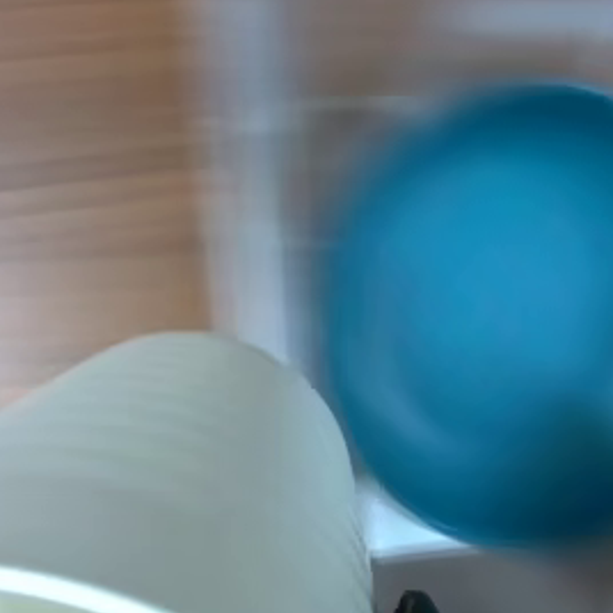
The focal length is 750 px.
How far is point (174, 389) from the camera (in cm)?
10.6
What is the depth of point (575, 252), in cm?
37.2
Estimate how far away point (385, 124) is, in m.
0.39
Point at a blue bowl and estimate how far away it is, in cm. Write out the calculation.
Pixel: (534, 291)
Edges: (535, 83), (535, 545)
Apparent size = 545 - 83 = 462 px
True size ≈ 22.8 cm
Distance = focal length * true size / apparent size = 750 * 22.8 / 462 = 37.0 cm
